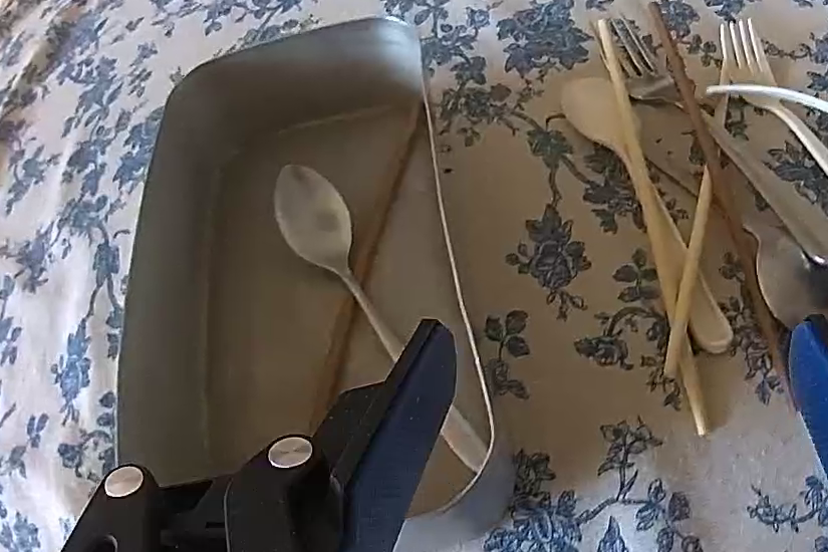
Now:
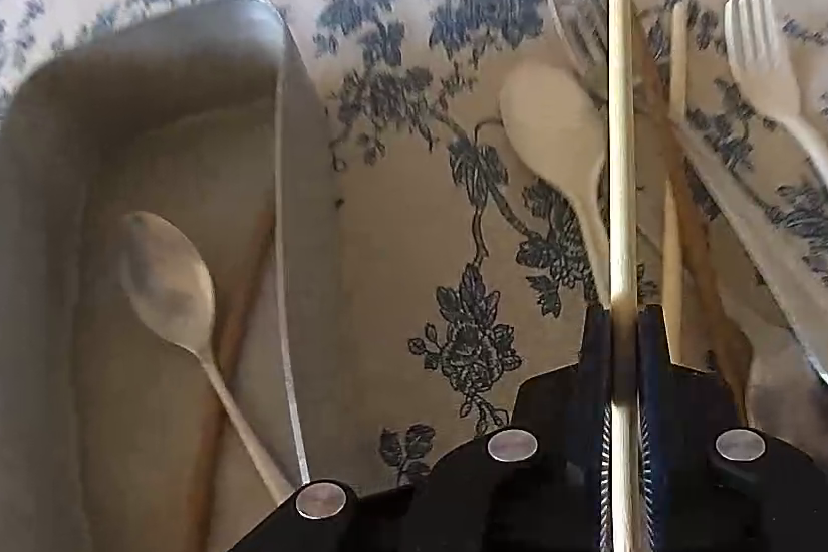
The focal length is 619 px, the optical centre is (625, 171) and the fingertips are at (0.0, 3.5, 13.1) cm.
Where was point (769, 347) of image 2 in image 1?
[774, 245]
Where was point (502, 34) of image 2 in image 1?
[559, 61]
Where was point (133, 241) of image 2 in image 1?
[286, 187]
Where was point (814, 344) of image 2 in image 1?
[805, 242]
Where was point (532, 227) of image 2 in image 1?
[592, 179]
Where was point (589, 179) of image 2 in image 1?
[634, 145]
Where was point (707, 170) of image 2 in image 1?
[718, 137]
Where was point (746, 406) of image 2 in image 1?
[759, 287]
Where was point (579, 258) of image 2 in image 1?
[628, 197]
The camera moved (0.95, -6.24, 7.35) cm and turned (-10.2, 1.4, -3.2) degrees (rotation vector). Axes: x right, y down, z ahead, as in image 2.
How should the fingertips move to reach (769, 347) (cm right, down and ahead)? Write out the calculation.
In image 1: (774, 245)
Lens distortion: small
Corrected for the turn = (774, 245) rotated by (10.2, -1.4, 3.2) degrees = (756, 142)
Disparity in y = 142 - 347 = -205 px
Pixels from centre = 142 - 171 = -29 px
Depth = (focal length * move down - pixels from centre * move ahead) / disparity = (619 * (-6.24) - (-29) * 7.35) / (-205) = (-3862.56 - (-213.15)) / (-205) = -3649.41 / (-205) = 17.8 cm
Right of the camera ~ 4.3 cm
Down from the camera ~ 5.3 cm
From the fingertips = (right, down, depth) - fingertips = (4.3, 5.3, 17.8) - (0.0, 3.5, 13.1) = (4.3, 1.8, 4.7) cm
Would closing now pinch that exact spot? no
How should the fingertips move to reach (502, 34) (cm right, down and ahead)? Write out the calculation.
In image 1: (559, 61)
Lens distortion: small
Corrected for the turn = (559, 61) rotated by (10.2, -1.4, 3.2) degrees = (550, -62)
Disparity in y = -62 - 34 = -96 px
Pixels from centre = -62 - 171 = -233 px
Depth = (focal length * move down - pixels from centre * move ahead) / disparity = (619 * (-6.24) - (-233) * 7.35) / (-96) = (-3862.56 - (-1712.55)) / (-96) = -2150.01 / (-96) = 22.4 cm
Right of the camera ~ -4.6 cm
Down from the camera ~ -5.1 cm
From the fingertips = (right, down, depth) - fingertips = (-4.6, -5.1, 22.4) - (0.0, 3.5, 13.1) = (-4.6, -8.6, 9.3) cm
Would closing now pinch that exact spot? no
